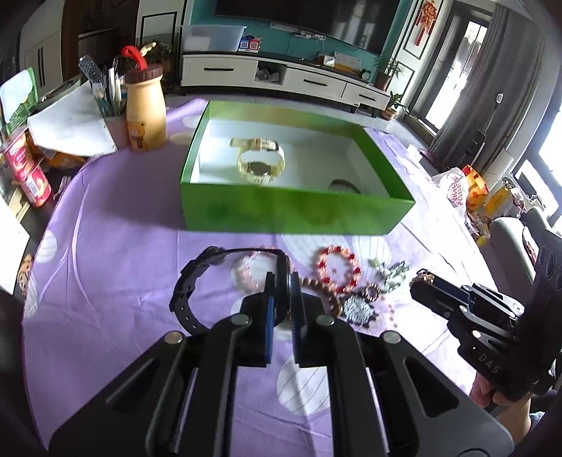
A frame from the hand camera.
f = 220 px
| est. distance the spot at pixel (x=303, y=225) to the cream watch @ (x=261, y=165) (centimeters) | 11.0 |
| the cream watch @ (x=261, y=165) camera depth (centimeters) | 29.6 |
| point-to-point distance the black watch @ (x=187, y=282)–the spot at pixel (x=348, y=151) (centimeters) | 38.7 |
